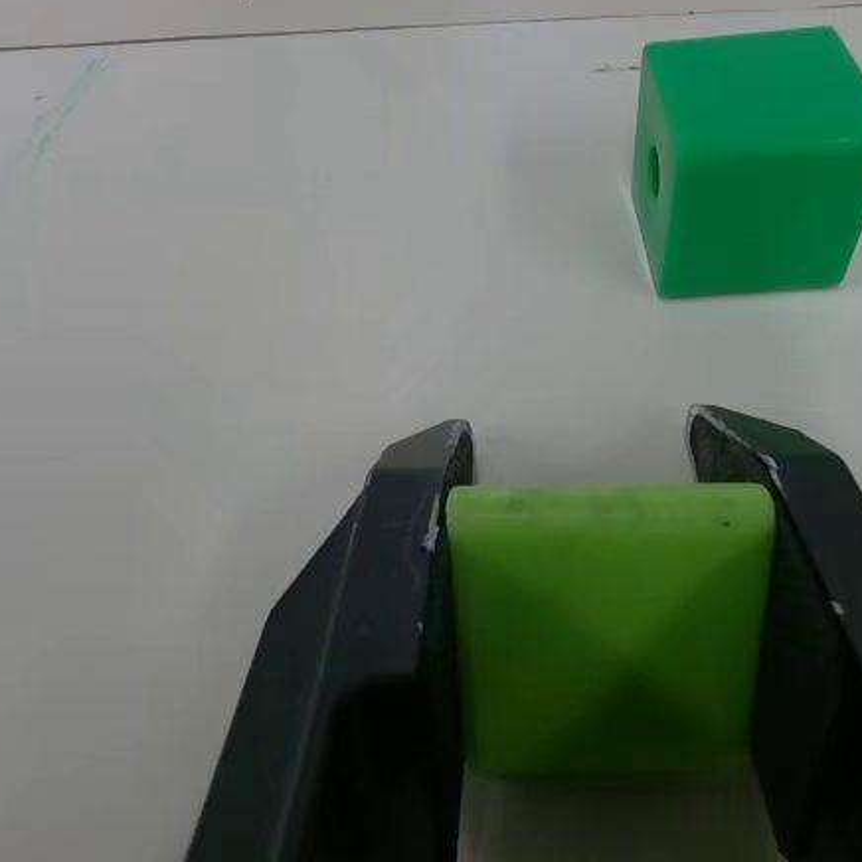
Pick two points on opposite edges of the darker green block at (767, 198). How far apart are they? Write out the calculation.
Real size ≈ 4.0 cm
Edge pixels: (755, 33), (774, 291)
Size in the image = √((774 - 755)² + (291 - 33)²) = 259 px
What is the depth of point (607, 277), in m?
0.13
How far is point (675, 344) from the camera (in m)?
0.12
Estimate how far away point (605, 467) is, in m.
0.11
